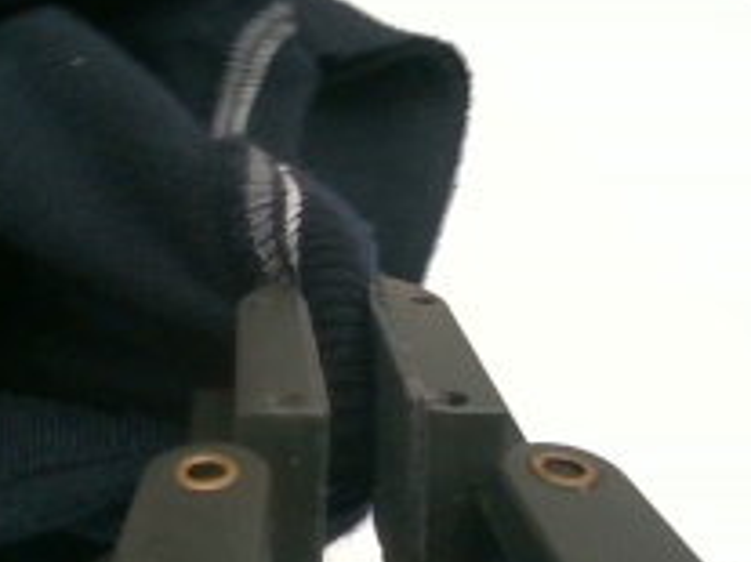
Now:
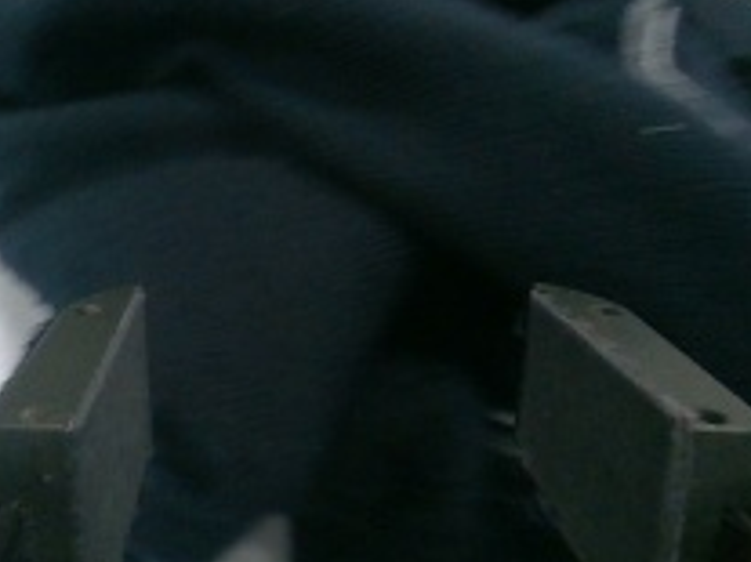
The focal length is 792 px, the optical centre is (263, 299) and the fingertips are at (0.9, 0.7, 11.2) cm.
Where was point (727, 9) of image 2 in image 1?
[327, 15]
